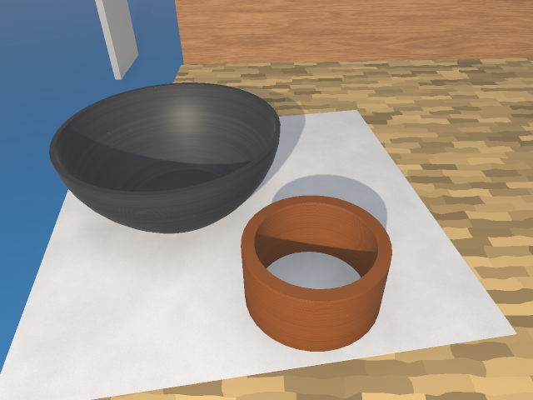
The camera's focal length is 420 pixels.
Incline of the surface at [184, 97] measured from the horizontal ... 78°
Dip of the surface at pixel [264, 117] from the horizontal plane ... 79°
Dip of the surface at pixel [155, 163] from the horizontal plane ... 44°
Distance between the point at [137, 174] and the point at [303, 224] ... 17.0 cm
